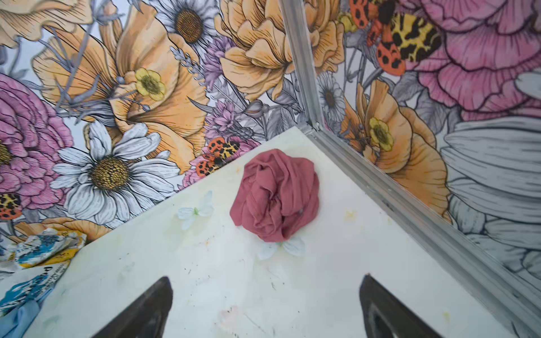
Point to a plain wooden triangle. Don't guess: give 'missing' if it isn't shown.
missing

Is the rose-red cloth at less than 5.4 inches from the camera? Answer yes or no. Don't guess: give 'missing' if it isn't shown.
No

